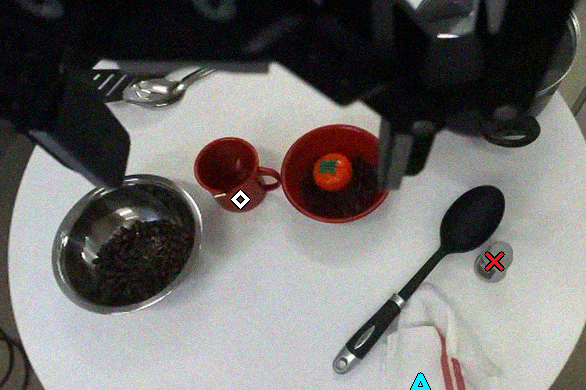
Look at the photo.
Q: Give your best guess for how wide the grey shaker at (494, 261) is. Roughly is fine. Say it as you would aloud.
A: Four centimetres
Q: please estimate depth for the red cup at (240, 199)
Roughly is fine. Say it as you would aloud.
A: Sixty-nine centimetres
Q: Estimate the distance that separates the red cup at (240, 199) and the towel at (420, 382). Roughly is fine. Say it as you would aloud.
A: Thirty-six centimetres
